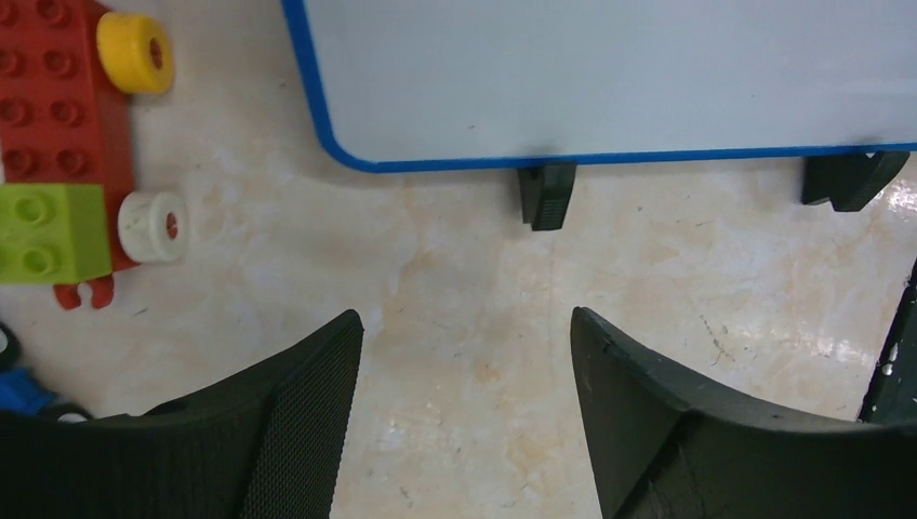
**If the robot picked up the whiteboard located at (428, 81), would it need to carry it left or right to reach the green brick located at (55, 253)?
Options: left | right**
left

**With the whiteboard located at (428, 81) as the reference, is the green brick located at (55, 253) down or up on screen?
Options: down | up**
down

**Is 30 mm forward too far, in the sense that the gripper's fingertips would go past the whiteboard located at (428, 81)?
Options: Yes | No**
No

